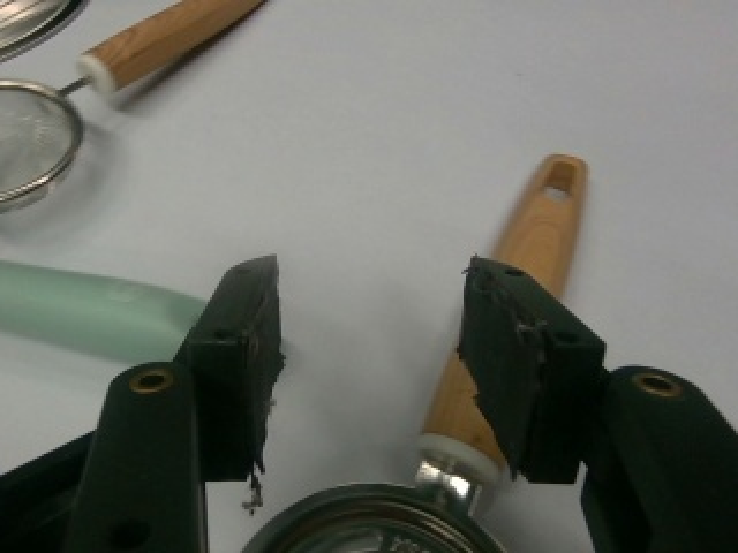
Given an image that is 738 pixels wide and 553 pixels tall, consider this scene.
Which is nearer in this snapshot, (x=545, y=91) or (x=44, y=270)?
(x=44, y=270)

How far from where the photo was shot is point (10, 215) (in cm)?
19.3

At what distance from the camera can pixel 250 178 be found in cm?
20.2

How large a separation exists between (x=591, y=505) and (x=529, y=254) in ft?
0.33

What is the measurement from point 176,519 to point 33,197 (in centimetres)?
18.5

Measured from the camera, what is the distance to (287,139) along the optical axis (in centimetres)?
21.5

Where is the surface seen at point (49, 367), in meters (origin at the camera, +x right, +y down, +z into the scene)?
(-0.106, 0.030, 0.156)

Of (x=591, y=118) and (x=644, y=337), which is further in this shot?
(x=591, y=118)

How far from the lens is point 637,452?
0.06 metres

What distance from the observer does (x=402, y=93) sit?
0.756 feet

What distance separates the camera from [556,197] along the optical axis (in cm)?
17.8

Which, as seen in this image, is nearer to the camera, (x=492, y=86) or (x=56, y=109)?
(x=56, y=109)

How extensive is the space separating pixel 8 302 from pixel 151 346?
0.06 m

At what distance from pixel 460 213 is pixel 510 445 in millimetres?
121

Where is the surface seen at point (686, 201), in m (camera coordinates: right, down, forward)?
(0.114, -0.027, 0.192)

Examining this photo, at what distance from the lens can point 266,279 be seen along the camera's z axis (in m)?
0.09

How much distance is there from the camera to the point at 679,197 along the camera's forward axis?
0.635 feet

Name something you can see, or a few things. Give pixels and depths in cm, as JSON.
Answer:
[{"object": "metal bowl", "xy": [377, 524], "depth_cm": 11.2}, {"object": "mint-green handle", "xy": [42, 302], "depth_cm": 15.2}, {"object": "wooden handle", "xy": [538, 236], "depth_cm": 16.5}]
